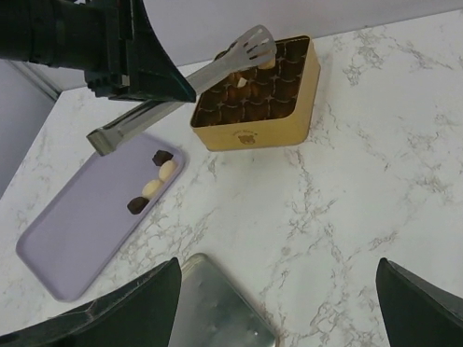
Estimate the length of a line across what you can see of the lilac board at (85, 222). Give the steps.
Real size ≈ 31.2 cm
Edges: (39, 280), (154, 138)
Size in pixels = √((154 - 39)² + (280 - 138)²) = 183 px
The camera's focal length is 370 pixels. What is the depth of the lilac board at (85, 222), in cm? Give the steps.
Depth = focal length × real size / size in pixels = 370 × 31.2 / 183 = 63.1 cm
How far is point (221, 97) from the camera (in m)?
0.596
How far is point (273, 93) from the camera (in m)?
0.553
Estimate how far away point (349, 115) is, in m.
0.550
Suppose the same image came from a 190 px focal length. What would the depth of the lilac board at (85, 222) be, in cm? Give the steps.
Depth = focal length × real size / size in pixels = 190 × 31.2 / 183 = 32.4 cm
